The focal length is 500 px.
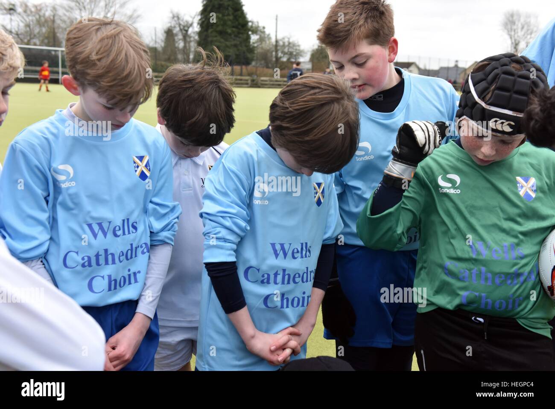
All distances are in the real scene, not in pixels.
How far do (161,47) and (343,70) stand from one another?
36491 mm

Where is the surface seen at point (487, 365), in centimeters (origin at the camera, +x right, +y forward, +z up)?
(79, 188, -61)

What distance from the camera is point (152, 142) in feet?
6.77

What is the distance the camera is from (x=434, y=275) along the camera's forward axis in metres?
1.99

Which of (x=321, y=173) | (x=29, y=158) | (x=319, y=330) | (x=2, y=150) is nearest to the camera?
(x=29, y=158)

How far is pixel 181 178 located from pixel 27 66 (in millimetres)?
29166

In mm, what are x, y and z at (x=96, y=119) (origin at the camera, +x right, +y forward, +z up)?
(-680, 1876, 321)

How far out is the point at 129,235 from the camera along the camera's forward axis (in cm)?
192

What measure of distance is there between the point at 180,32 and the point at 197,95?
120 feet

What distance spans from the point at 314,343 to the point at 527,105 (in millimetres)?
2214

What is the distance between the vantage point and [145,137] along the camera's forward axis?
6.76ft

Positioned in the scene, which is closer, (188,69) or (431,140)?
(431,140)

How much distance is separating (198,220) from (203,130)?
0.42 m

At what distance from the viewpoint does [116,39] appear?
1877 millimetres

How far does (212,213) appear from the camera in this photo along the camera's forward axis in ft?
5.93

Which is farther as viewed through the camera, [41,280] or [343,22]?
[343,22]

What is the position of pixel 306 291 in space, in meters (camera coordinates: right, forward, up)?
(0.12, 2.02, -0.35)

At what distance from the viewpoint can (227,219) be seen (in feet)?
5.91

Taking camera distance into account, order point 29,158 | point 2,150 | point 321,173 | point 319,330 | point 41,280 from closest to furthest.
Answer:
point 41,280 → point 29,158 → point 321,173 → point 319,330 → point 2,150

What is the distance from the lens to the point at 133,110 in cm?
192

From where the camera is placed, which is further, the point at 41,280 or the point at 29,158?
the point at 29,158

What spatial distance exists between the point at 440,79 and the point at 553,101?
911mm

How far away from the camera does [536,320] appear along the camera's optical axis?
6.28 ft
